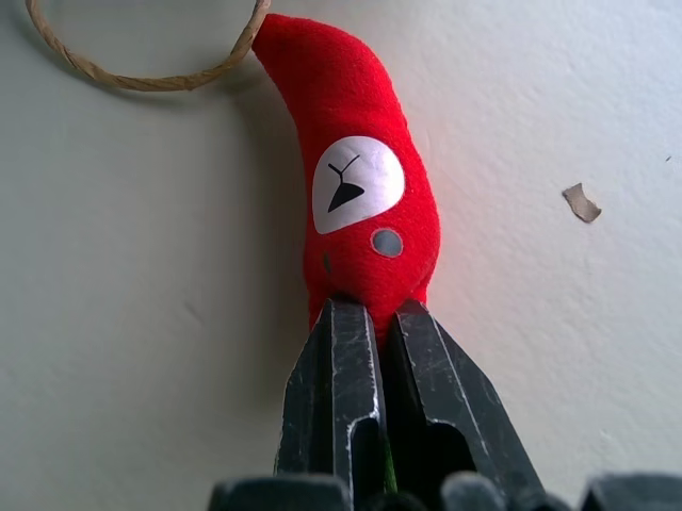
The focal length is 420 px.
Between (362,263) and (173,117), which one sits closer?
(362,263)

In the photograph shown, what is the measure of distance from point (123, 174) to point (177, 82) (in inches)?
1.27

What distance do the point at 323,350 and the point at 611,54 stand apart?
0.133 meters

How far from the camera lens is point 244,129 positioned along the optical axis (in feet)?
0.419

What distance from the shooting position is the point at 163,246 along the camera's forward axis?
0.121 m

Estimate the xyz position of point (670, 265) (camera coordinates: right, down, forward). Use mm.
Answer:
(96, 3, 119)

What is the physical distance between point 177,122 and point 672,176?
5.91 inches

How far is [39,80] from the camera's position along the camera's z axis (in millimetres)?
127

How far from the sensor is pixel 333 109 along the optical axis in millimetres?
100

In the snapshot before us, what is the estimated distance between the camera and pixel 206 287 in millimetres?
119

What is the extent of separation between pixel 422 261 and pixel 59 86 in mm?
123

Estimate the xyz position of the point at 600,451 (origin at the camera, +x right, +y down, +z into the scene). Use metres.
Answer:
(0.068, 0.050, 0.107)

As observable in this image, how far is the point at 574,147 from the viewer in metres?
0.125

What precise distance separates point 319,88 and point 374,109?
0.052 ft

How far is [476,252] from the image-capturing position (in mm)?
117

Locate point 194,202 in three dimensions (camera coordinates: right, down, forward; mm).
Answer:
(-42, -16, 123)

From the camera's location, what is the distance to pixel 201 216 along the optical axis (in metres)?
0.123

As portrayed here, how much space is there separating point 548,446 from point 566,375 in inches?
0.74

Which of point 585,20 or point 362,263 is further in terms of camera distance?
point 585,20

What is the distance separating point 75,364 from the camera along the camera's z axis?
0.115 m
